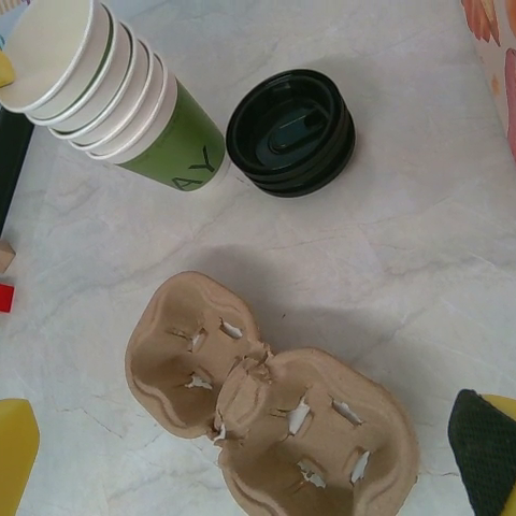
With fingertips that can travel 0.13 m in a straight line, would the gripper fail to reach the brown pulp cup carrier? Answer: Yes
Is the black lids within 0.63 m of the gripper's fingertips, taking the shortest straight path? Answer: Yes
